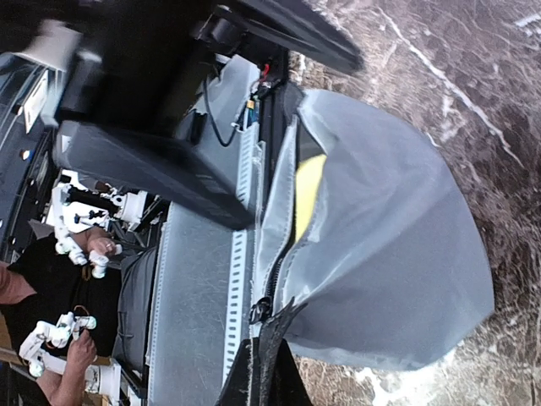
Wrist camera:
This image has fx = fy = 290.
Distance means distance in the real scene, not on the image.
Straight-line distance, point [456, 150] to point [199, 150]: 59.4 cm.
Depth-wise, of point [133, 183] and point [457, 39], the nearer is point [133, 183].
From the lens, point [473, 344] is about 13.7 cm away.
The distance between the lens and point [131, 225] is 102.0 cm.
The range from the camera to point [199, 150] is 69.0 cm.
